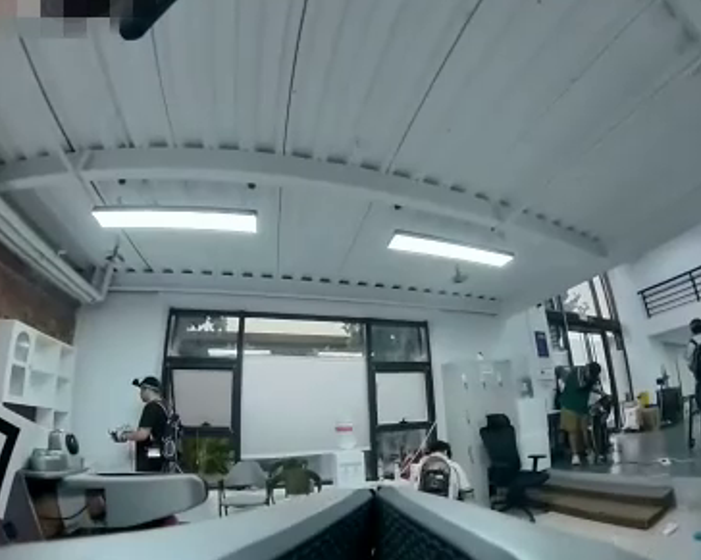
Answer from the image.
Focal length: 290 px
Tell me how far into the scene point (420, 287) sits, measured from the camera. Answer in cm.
Around 384.9 cm.
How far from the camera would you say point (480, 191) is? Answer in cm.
Around 217.5 cm.
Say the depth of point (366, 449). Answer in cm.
Around 319.3 cm.
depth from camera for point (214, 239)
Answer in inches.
Around 108.9 in.
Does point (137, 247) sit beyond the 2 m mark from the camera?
Yes.
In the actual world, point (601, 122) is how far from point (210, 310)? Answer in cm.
Around 417.2 cm.
